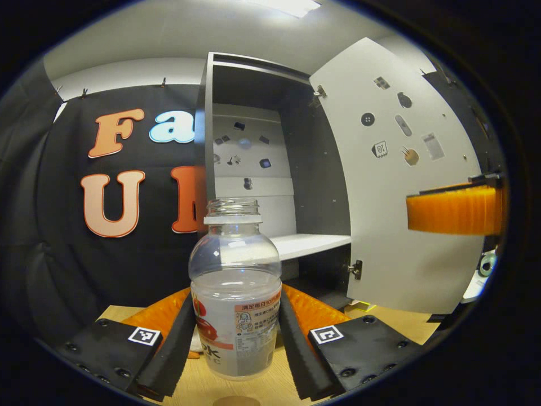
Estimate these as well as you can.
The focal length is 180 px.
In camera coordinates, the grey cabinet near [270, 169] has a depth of 0.692 m.
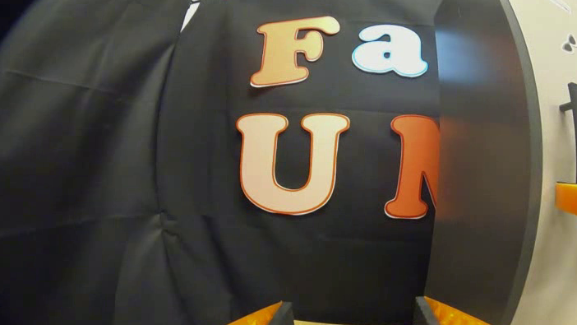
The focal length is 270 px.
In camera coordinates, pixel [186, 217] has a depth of 0.802 m.
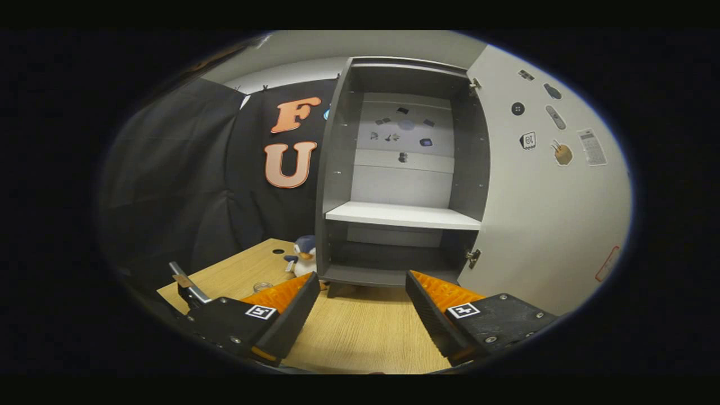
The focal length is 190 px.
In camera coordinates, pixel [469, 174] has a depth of 0.467 m.
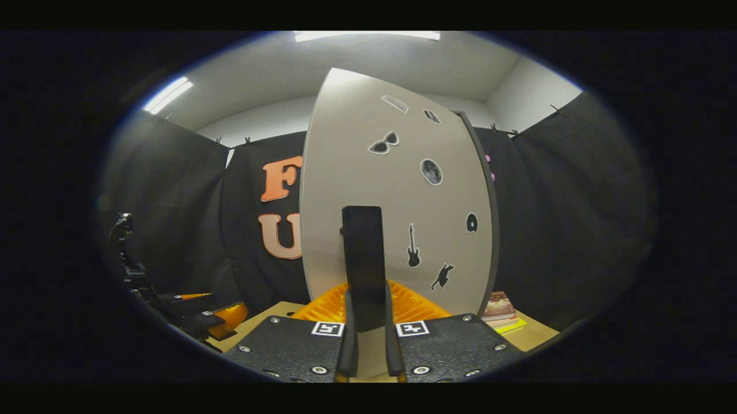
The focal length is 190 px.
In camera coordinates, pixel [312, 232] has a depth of 0.121 m.
